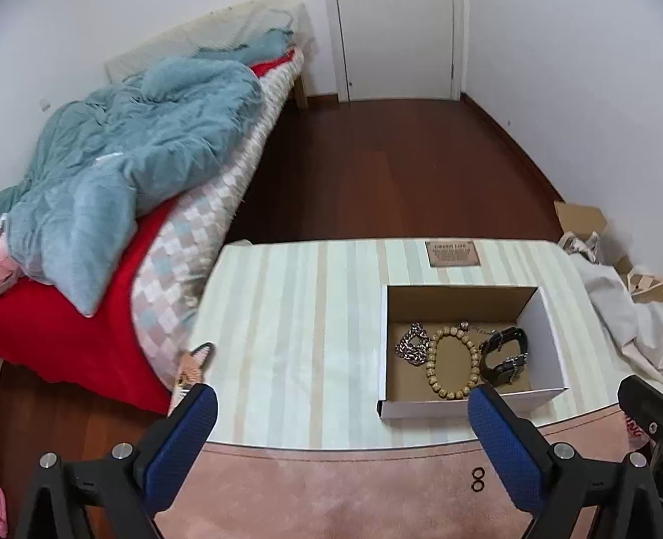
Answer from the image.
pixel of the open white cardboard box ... [551, 337]
